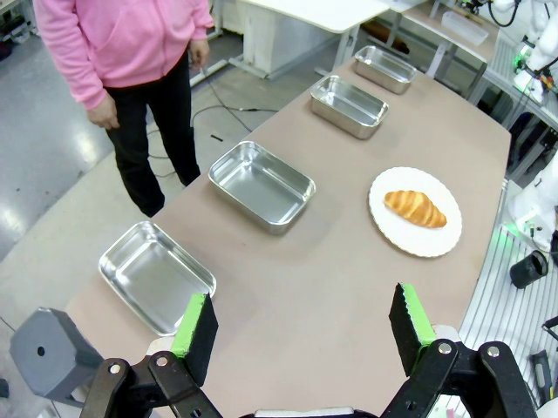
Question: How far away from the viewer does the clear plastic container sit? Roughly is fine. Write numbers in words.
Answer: one thousand three hundred seventy-three millimetres

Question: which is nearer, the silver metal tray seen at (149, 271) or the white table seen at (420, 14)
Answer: the silver metal tray

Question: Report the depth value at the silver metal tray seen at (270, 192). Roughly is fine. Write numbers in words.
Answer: six hundred thirty millimetres

